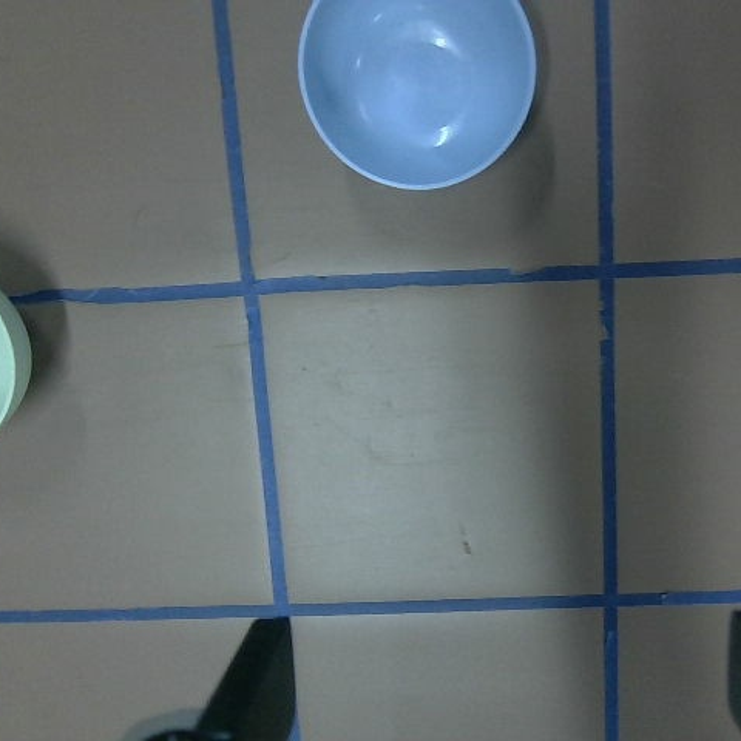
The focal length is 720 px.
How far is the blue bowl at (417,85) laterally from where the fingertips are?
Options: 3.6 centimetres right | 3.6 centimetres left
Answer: 3.6 centimetres left
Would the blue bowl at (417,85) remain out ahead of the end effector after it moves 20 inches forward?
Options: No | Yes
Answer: No
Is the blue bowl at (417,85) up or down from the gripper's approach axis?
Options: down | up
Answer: up
